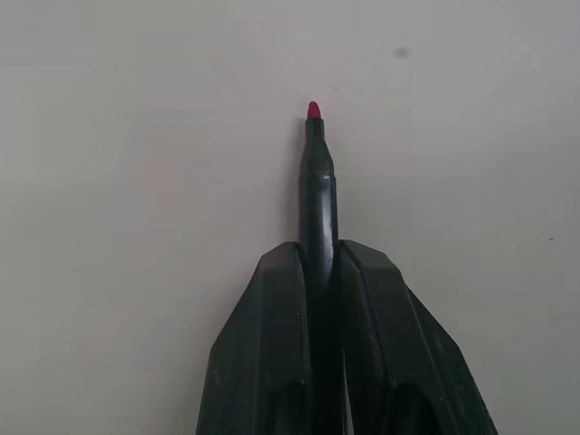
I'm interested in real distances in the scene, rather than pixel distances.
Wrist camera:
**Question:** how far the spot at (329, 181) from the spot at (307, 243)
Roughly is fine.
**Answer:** 16 millimetres

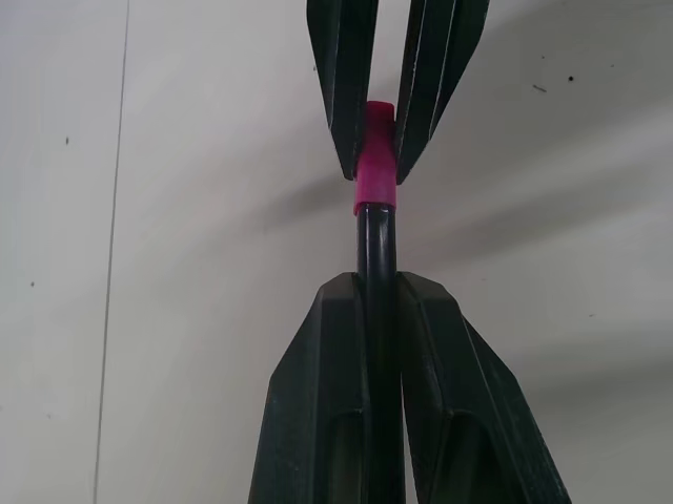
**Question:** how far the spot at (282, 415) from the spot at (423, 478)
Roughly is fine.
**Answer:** 28 millimetres

